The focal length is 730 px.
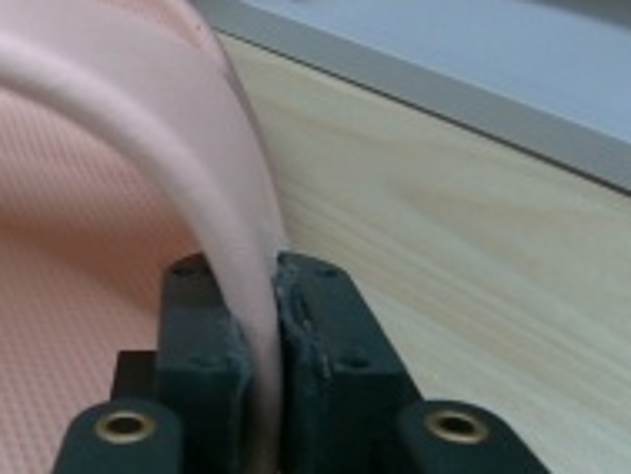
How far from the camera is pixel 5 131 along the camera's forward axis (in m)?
0.158

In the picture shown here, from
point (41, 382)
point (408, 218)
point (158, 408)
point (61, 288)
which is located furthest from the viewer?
point (408, 218)

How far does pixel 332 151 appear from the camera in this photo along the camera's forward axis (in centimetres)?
19.6

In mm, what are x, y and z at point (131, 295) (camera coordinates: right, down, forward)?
(-41, 13, 157)

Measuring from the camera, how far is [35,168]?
16.0 cm

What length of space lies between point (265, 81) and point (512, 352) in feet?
0.348

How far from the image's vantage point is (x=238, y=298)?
8.7 cm

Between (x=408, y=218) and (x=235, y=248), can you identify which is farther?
(x=408, y=218)

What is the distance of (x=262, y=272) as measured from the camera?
8.9 centimetres

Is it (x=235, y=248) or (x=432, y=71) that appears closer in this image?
(x=235, y=248)

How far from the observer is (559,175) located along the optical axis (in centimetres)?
19.8

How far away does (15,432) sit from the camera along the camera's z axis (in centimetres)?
12.2

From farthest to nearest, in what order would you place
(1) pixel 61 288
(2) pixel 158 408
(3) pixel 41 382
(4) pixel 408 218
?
(4) pixel 408 218, (1) pixel 61 288, (3) pixel 41 382, (2) pixel 158 408

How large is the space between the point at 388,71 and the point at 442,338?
8.7 cm

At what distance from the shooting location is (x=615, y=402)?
0.494ft

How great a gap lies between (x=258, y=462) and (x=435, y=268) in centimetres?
9.2

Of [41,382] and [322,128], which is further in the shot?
[322,128]

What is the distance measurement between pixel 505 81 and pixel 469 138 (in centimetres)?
1.7

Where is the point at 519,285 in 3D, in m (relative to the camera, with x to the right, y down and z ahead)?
(0.044, 0.011, 0.170)

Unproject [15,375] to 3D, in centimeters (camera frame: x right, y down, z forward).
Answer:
(-5.9, 2.7, 13.4)

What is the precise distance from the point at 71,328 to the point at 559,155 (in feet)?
0.424

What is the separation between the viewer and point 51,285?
0.156 m

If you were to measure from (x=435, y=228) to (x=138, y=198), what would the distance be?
70 mm
